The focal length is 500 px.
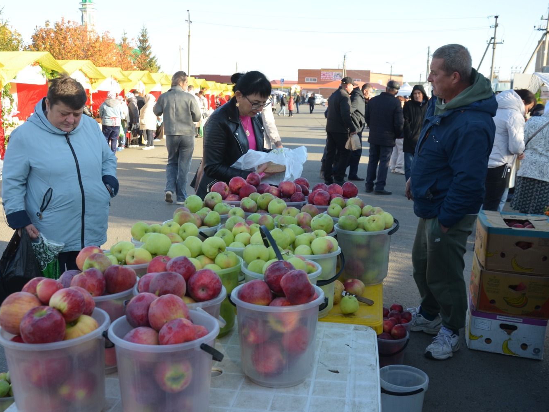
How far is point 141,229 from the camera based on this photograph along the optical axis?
8.49 ft

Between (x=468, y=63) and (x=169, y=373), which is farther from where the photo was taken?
(x=468, y=63)

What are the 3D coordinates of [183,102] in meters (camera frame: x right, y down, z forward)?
(-1.68, -1.91, 9.21)

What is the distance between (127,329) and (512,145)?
596cm

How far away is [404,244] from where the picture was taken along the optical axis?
699 cm

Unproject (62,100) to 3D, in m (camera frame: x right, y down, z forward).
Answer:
(-1.28, -0.63, 2.99)

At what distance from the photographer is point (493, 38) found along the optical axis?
5008 centimetres

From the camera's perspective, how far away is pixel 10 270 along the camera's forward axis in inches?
114

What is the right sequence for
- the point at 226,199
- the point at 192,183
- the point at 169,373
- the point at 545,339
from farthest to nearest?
the point at 192,183 → the point at 545,339 → the point at 226,199 → the point at 169,373

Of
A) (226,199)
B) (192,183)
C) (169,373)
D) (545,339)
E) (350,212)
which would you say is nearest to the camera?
(169,373)

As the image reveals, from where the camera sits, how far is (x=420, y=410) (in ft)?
9.64

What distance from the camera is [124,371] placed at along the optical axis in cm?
142

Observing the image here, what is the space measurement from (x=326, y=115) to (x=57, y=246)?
843cm

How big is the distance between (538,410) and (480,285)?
1027mm

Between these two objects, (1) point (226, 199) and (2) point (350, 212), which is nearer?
(2) point (350, 212)

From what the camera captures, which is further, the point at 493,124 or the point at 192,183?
the point at 192,183

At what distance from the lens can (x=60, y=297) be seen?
56.8 inches

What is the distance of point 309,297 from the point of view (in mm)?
1712

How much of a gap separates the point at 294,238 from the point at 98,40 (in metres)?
51.6

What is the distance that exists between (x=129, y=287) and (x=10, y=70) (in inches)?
499

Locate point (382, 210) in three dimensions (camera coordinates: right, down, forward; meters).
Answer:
(0.67, 0.03, 3.13)

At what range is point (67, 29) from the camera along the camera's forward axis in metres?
46.8

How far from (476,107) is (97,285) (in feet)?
8.97
